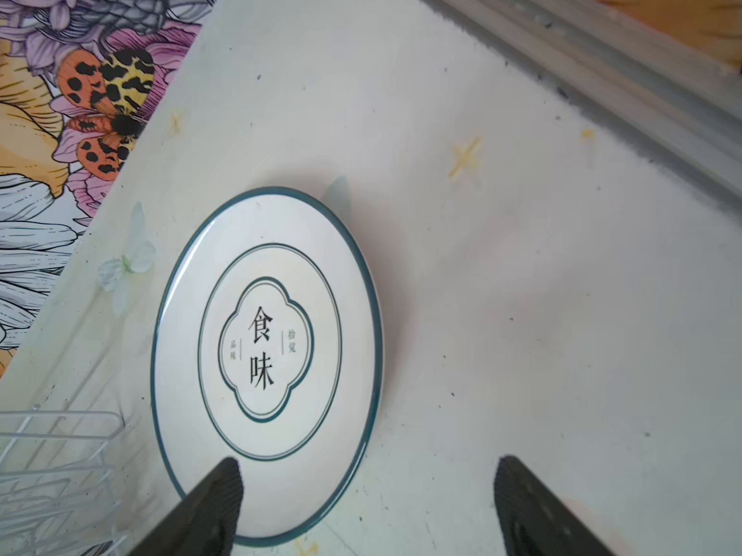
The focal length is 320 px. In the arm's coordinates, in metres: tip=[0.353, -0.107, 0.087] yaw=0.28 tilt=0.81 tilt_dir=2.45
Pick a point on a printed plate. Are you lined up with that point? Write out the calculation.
Printed plate: pixel (265, 344)
Going straight down, the gripper lands at: (444, 424)
Offset right in the picture ≈ -0.117 m
Offset up in the picture ≈ 0.038 m
Picture right, in the arm's axes = (cos(yaw), sin(yaw)) = (cos(0.28), sin(0.28)) = (0.961, 0.276)
Picture up, in the arm's axes = (-sin(yaw), cos(yaw)) = (-0.276, 0.961)
Move = offset right × picture right + offset up × picture up = -0.117 × (0.961, 0.276) + 0.038 × (-0.276, 0.961) = (-0.123, 0.004) m
Goal = tip + move = (0.353, -0.107) + (-0.123, 0.004) = (0.230, -0.103) m
Length of the move = √((-0.123)² + 0.004²) = 0.123 m
Lined up (within 0.02 m)? 0.123 ≥ 0.02, so no
